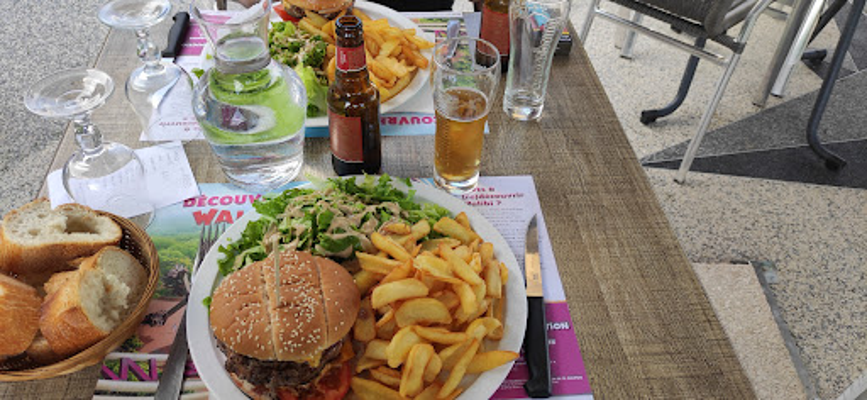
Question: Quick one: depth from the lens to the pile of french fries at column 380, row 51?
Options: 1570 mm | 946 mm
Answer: 946 mm

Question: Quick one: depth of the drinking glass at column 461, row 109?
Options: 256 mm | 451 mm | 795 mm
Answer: 795 mm

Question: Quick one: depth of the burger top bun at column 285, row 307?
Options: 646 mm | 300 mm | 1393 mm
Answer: 646 mm

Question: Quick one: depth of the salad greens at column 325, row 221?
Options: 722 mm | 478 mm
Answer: 722 mm

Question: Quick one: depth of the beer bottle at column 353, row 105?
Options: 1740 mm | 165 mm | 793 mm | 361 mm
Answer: 793 mm

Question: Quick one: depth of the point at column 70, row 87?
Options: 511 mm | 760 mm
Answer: 760 mm

